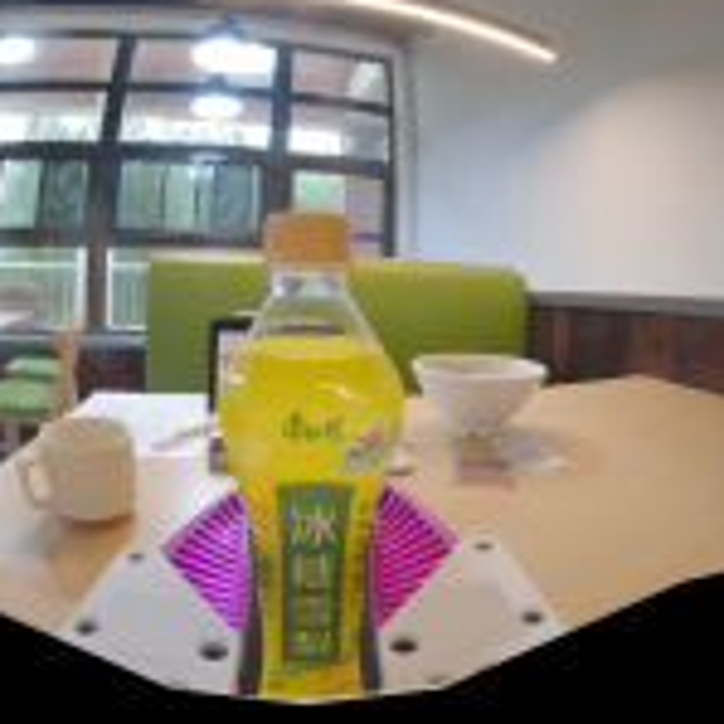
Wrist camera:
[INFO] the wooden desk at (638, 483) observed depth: 0.39 m.
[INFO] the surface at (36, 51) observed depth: 1.83 m.
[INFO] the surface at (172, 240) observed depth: 2.73 m.
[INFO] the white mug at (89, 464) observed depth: 0.26 m.
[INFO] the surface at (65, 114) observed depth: 2.14 m.
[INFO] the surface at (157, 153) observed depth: 2.54 m.
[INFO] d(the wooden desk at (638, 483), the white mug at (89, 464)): 0.54 m.
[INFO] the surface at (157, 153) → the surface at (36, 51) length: 1.54 m.
